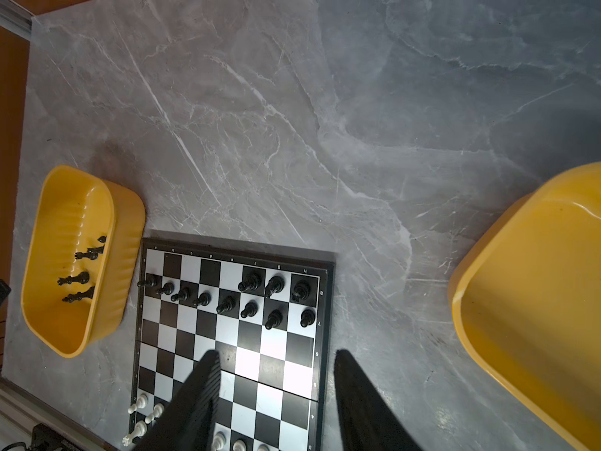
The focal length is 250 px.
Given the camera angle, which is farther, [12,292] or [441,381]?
[12,292]

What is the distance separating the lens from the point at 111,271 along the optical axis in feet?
1.076

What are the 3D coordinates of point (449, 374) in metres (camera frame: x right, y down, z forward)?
(0.145, 0.137, 0.269)

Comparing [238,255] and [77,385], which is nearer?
[238,255]

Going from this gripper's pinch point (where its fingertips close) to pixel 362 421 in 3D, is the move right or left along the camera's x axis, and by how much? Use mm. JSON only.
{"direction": "right", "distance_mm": 26}

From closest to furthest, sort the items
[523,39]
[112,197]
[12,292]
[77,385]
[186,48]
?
[523,39] → [112,197] → [186,48] → [77,385] → [12,292]

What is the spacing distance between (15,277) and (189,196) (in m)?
0.462

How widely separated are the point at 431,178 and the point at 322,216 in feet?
0.387

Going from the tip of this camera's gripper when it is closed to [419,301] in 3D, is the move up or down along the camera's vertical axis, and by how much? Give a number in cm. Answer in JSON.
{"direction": "down", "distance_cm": 2.5}

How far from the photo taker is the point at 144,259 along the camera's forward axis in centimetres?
35.4

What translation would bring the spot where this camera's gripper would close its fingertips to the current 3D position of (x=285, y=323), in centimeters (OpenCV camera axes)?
(-0.8, 5.8, 20.1)

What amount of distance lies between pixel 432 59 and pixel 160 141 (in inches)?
14.41

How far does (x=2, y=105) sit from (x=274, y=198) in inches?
25.94

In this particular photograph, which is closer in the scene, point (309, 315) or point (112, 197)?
point (309, 315)

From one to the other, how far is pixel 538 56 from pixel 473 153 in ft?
0.310

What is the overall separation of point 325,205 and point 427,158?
0.375 feet

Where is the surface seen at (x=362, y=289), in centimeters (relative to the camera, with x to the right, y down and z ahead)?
(6.7, 6.6, 29.1)

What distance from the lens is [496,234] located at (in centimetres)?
20.4

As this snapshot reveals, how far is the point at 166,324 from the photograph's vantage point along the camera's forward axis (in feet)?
1.124

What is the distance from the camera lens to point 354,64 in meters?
0.293

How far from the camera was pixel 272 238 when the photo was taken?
1.047 feet

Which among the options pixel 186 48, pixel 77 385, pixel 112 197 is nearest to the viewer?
pixel 112 197

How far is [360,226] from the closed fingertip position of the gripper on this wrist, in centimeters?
21.5

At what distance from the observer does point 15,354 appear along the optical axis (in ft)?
1.538

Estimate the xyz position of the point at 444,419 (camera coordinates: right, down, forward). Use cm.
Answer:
(14.0, 17.9, 27.0)

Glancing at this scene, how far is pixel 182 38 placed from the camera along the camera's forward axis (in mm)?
358

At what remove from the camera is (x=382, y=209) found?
285mm
